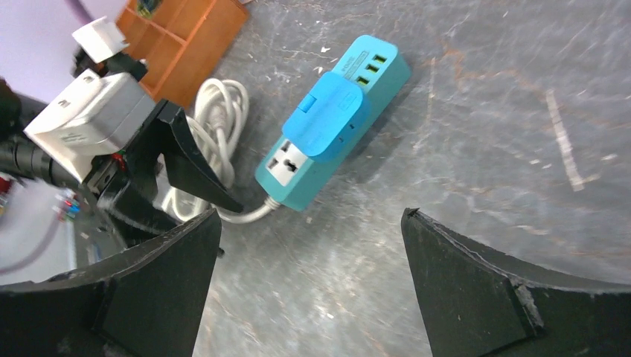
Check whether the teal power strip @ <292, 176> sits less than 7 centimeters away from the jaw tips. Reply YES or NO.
NO
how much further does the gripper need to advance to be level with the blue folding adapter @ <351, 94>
11.8 centimeters
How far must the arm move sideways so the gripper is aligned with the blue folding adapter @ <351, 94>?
Right 2.9 centimeters
